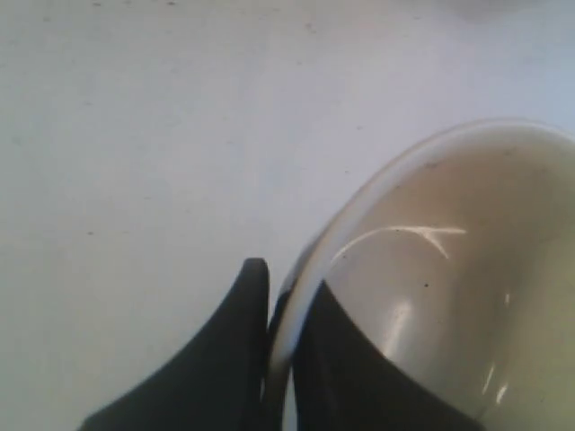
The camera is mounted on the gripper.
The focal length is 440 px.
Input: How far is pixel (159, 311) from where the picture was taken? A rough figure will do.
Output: about 19 centimeters
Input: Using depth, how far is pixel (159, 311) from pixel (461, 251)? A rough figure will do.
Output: about 13 centimeters
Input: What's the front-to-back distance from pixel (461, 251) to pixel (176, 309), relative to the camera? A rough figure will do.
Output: about 3 centimeters
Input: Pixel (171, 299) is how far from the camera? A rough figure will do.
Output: about 19 centimeters
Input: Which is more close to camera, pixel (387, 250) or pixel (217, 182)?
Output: pixel (387, 250)
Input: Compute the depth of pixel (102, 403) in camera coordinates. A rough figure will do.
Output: about 19 centimeters
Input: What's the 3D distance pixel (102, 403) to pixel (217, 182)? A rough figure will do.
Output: about 10 centimeters
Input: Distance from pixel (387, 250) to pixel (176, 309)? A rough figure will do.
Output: about 9 centimeters
